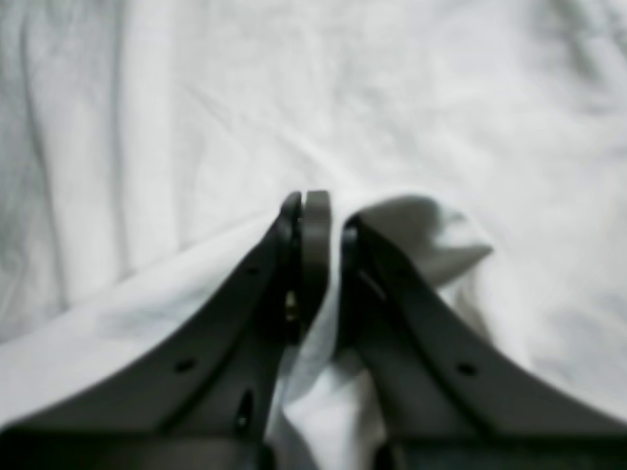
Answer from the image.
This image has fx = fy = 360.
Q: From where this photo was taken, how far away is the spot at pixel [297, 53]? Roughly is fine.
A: 7 inches
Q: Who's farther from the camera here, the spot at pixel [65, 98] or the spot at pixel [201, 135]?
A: the spot at pixel [65, 98]
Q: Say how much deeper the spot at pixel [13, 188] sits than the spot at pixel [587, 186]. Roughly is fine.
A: 6 inches
